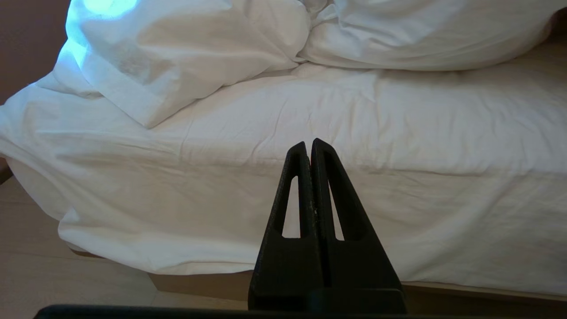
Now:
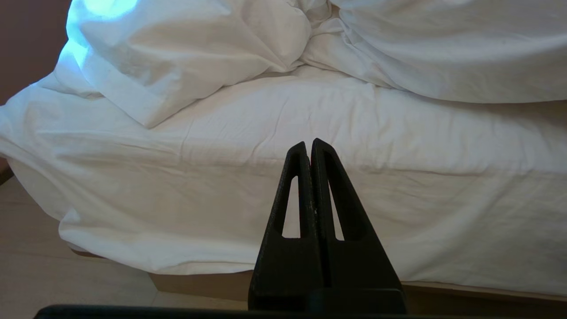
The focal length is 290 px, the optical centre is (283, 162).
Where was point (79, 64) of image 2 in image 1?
[79, 64]
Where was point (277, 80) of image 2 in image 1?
[276, 79]
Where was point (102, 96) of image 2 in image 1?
[102, 96]
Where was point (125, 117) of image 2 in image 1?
[124, 117]
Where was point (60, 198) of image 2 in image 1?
[60, 198]
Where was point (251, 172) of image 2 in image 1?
[251, 172]
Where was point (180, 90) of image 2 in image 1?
[179, 89]
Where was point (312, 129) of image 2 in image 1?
[312, 129]
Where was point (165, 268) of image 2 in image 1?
[165, 268]
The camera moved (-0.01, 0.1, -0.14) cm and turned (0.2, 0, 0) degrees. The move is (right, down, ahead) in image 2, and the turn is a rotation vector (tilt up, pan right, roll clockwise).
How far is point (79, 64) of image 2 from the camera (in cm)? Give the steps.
In image 1: (79, 64)
Lens distortion: small
Corrected for the turn = (79, 64) rotated by (-0.2, 0, 0) degrees = (79, 65)
Parallax in y = 65 − 64 = 1 px, too small to triangulate
Estimated depth ≈ 51.3 cm
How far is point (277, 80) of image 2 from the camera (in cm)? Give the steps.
In image 1: (276, 79)
Lens distortion: small
Corrected for the turn = (276, 79) rotated by (-0.2, 0, 0) degrees = (276, 80)
Parallax in x = 276 − 277 = -1 px, too small to triangulate
Estimated depth ≈ 51.3 cm
